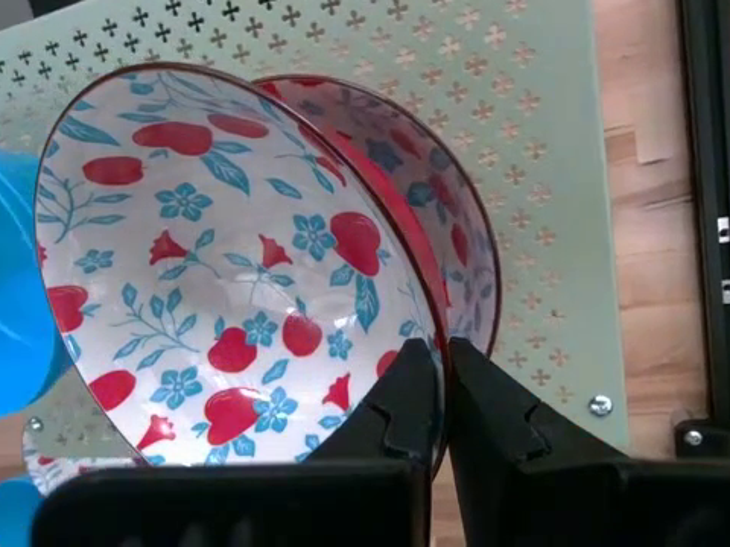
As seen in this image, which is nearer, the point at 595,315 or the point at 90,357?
the point at 90,357

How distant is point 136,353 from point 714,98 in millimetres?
303

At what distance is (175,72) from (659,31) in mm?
265

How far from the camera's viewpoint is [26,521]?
498mm

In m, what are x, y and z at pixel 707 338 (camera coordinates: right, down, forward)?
(0.209, 0.039, 0.287)

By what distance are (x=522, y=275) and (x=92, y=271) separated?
0.147 metres

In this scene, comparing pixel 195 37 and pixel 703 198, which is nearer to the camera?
pixel 195 37

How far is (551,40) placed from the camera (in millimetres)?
162

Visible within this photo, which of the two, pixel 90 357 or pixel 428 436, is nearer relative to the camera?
pixel 428 436

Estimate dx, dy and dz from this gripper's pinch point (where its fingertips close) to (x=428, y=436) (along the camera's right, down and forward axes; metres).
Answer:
(-0.008, 0.003, -0.045)

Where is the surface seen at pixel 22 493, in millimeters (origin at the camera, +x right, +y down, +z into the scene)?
(-325, 208, 479)

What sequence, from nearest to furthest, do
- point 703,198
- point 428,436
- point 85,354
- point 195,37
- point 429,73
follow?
point 428,436 < point 85,354 < point 429,73 < point 195,37 < point 703,198

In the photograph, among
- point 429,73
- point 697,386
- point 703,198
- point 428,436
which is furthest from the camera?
point 697,386

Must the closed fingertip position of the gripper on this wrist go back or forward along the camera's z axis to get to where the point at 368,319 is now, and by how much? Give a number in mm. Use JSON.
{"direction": "forward", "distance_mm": 41}

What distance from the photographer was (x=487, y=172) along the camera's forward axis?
179 millimetres

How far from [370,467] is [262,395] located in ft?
0.439

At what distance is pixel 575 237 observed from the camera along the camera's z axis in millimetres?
175

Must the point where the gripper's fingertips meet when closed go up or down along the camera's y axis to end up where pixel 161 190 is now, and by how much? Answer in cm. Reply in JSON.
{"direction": "up", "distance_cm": 4.4}

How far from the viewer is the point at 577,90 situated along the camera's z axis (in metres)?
0.163

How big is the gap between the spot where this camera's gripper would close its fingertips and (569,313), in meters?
0.095

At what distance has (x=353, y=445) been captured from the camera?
0.061 meters

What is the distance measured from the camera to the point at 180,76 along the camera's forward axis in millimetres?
117

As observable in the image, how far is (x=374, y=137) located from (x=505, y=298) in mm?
78

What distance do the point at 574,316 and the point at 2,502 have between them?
555 mm

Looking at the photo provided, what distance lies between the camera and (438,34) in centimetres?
17.2

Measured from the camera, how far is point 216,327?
0.168m

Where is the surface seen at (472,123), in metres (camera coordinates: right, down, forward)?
(0.039, -0.054, 0.176)
